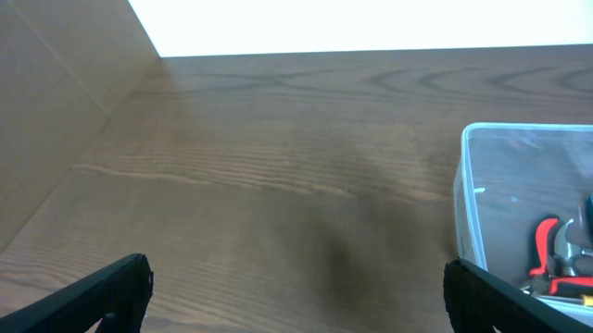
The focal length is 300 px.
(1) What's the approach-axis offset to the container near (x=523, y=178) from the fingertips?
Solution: Around 0.265 m forward.
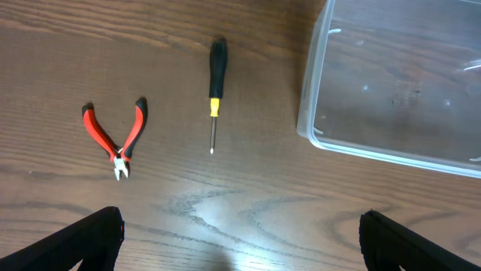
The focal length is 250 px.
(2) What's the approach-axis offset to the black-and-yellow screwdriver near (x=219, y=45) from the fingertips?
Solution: Around 0.277 m forward.
